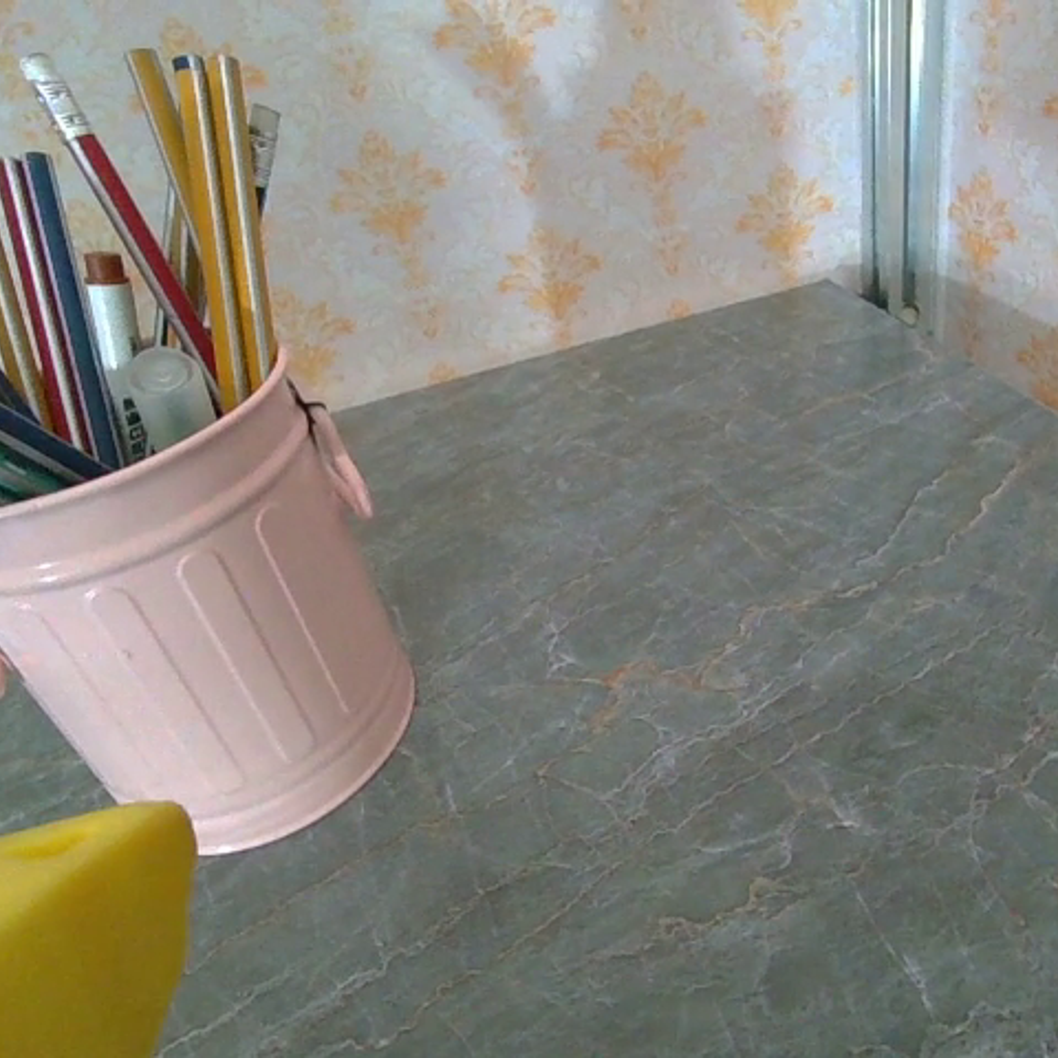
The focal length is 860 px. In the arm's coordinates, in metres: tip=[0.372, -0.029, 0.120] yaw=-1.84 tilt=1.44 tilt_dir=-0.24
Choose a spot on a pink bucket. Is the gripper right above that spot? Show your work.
Pink bucket: pixel (184, 605)
Going straight down, the gripper lands: below the picture
Offset right in the picture ≈ -0.108 m
Offset up in the picture ≈ 0.093 m
Picture right, in the arm's axes = (cos(yaw), sin(yaw)) = (cos(-1.84), sin(-1.84)) = (-0.266, -0.964)
Picture up, in the arm's axes = (-sin(yaw), cos(yaw)) = (0.964, -0.266)
Move = offset right · picture right + offset up · picture up = -0.108 · (-0.266, -0.964) + 0.093 · (0.964, -0.266) = (0.118, 0.079) m
New position = tip + move = (0.372, -0.029) + (0.118, 0.079) = (0.490, 0.050) m
Distance to move = √(0.118² + 0.079²) = 0.142 m
Lined up (within 0.02 m)? 0.142 ≥ 0.02, so no
